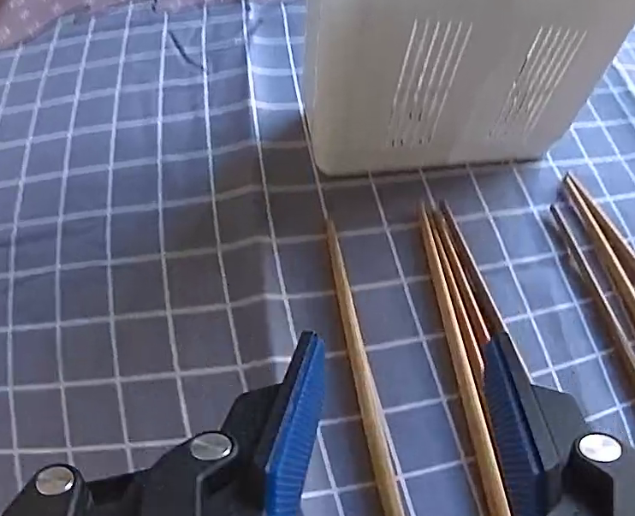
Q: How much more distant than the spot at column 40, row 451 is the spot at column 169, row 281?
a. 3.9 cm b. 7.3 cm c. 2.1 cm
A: a. 3.9 cm
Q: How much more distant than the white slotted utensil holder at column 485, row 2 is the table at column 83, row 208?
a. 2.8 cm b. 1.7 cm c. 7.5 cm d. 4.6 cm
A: c. 7.5 cm
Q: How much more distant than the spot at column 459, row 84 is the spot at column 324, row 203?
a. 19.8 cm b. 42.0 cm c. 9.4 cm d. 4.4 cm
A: d. 4.4 cm
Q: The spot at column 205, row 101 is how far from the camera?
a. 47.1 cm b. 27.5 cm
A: b. 27.5 cm
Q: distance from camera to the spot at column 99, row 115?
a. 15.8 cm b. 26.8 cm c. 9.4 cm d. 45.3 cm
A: b. 26.8 cm
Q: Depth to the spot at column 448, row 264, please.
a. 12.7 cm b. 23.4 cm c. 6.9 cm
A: b. 23.4 cm
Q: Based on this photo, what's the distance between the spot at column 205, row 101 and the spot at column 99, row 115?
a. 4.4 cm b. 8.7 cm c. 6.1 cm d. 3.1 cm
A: c. 6.1 cm
